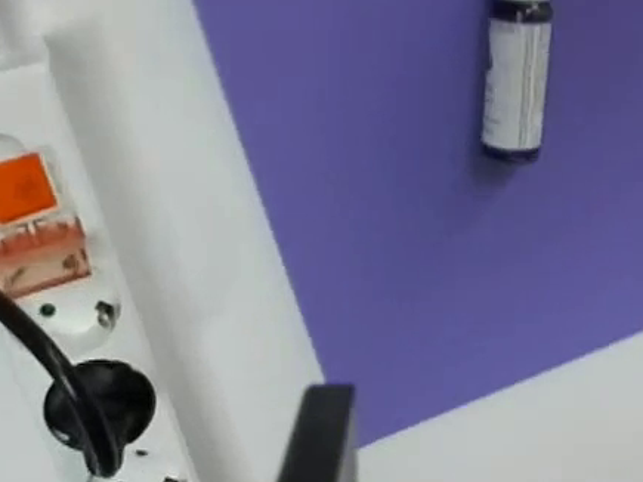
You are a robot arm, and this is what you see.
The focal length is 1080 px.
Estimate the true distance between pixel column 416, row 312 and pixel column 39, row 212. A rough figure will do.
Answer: 17 cm
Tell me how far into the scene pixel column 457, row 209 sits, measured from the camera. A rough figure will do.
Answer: 46 cm
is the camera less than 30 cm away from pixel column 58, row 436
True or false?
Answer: false
